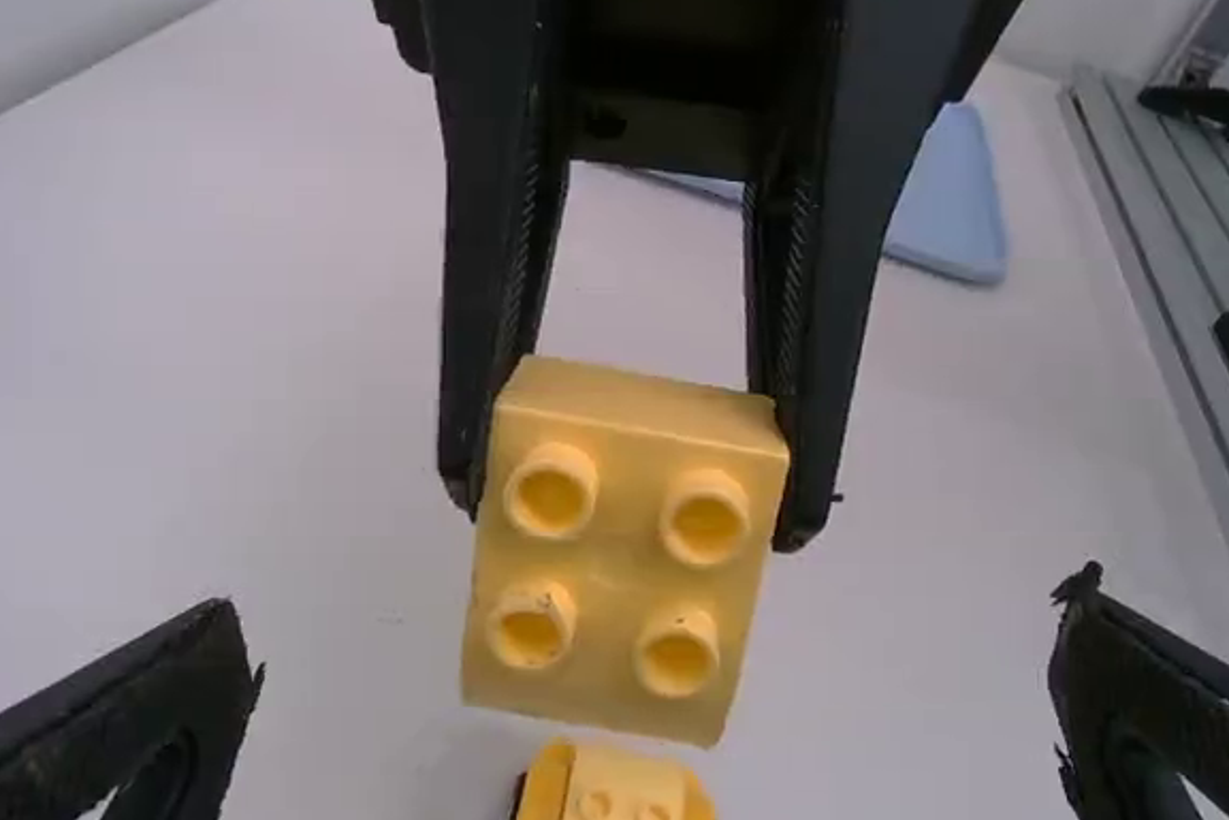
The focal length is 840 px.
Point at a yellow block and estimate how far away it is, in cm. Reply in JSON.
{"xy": [632, 500], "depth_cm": 8.8}
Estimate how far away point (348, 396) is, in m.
0.354
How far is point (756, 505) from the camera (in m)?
0.088
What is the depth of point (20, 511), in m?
0.285
